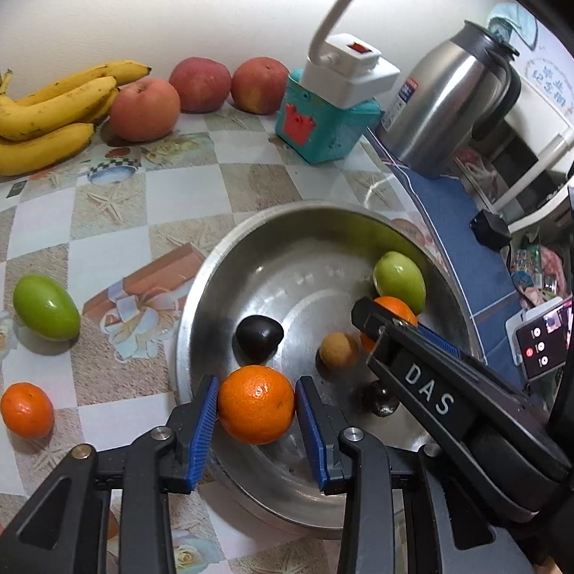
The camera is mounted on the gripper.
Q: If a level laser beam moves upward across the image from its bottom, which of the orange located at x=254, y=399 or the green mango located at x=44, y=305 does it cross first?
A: the orange
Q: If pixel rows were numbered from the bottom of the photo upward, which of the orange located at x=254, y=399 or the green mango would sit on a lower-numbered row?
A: the orange
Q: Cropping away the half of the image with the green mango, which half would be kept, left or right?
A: right
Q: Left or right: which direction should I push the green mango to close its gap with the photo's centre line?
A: right
